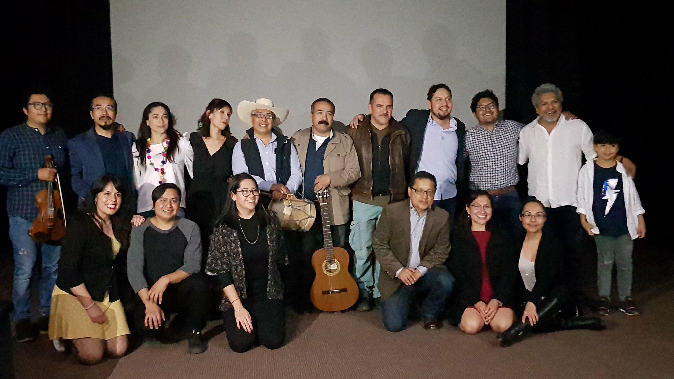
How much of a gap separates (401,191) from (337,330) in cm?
99

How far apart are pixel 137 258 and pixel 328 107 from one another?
4.84 ft

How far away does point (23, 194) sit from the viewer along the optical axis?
9.87 feet

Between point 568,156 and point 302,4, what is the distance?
2395mm

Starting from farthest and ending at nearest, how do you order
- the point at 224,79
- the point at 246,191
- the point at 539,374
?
the point at 224,79 > the point at 246,191 > the point at 539,374

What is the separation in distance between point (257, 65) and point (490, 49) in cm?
197

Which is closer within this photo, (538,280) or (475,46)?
(538,280)

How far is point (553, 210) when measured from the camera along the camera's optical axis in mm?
3510

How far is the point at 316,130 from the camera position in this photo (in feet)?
11.5

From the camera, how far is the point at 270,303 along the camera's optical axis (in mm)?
2924

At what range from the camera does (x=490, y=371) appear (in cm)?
248

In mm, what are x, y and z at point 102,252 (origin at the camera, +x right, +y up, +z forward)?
(-1239, -335, 2816)

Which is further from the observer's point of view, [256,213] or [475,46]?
[475,46]

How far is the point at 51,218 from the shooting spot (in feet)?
9.34

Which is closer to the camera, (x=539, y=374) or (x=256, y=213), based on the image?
(x=539, y=374)

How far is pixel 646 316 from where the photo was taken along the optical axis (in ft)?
10.5

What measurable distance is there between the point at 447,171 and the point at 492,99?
565mm

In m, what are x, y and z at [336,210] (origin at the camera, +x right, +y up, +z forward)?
(-0.01, -0.14, 3.48)

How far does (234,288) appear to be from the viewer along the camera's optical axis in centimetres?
285

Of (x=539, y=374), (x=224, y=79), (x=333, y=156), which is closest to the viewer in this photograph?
(x=539, y=374)

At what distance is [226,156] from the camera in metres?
3.41

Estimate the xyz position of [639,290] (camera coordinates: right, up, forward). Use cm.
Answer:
(215, -71, 378)

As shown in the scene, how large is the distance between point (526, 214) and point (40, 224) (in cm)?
267
